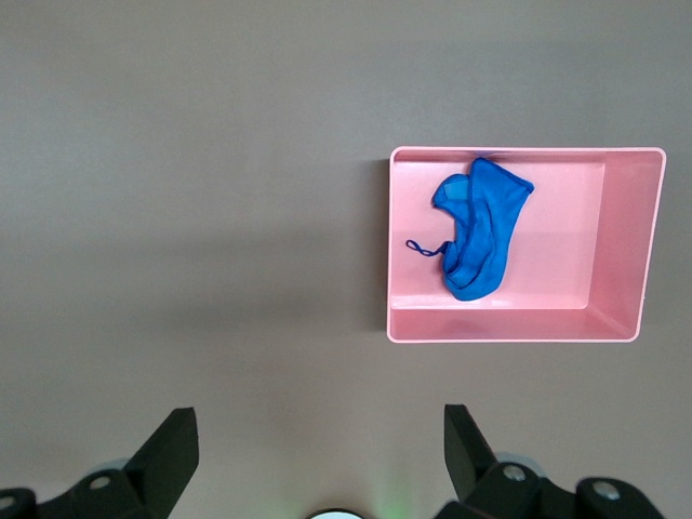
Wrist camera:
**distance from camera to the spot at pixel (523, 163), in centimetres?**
About 58.1 centimetres

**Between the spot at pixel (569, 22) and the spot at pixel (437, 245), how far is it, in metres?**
About 0.336 metres

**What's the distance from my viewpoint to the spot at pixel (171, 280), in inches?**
About 24.3 inches

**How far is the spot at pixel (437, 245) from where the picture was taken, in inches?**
About 23.9 inches

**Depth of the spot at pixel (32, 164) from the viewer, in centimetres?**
About 58.3 centimetres

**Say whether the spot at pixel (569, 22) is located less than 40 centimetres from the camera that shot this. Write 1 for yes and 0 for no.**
0

